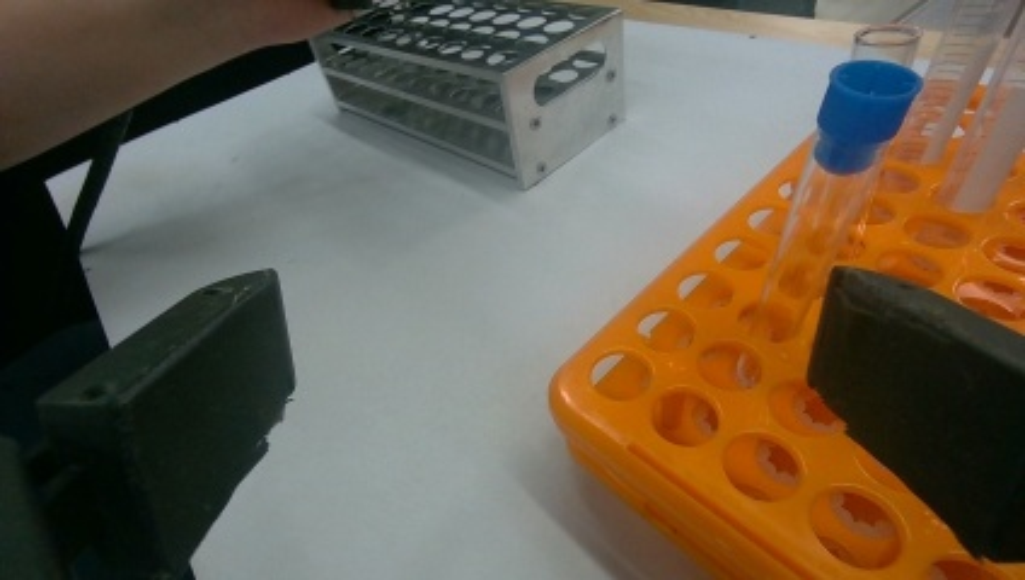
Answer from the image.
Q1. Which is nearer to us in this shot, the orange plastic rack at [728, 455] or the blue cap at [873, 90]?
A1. The blue cap.

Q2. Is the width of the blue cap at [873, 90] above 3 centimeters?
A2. No.

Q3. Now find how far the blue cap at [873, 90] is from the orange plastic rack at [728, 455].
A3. 9 centimeters.

